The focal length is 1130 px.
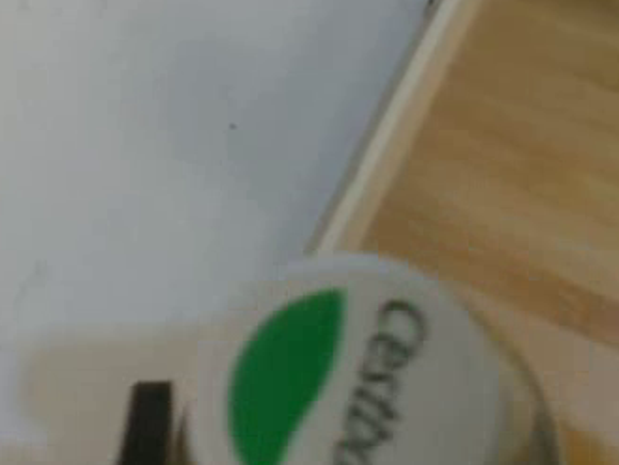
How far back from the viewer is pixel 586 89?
313 mm

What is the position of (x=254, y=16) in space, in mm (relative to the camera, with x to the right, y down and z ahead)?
(-16, -63, 331)

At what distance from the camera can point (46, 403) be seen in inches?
12.47

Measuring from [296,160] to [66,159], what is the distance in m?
0.068

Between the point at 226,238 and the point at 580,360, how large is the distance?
0.099 metres

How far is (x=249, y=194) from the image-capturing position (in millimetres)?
322

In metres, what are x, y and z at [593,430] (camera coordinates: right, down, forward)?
(0.071, 0.050, 0.296)

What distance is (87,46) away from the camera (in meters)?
0.335

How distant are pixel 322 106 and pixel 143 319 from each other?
0.259ft

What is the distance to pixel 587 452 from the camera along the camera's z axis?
29.5 cm

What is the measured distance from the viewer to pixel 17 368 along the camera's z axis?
12.58 inches

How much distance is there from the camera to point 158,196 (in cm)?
32.4

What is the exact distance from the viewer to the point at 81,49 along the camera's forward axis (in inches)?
13.20

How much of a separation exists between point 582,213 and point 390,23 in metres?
0.075

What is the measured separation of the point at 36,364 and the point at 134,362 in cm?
2.9

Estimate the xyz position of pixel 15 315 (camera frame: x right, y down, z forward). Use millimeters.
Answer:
(-84, 24, 322)

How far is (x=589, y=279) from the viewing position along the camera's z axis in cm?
30.3

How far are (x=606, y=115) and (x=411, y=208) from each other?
0.184 feet
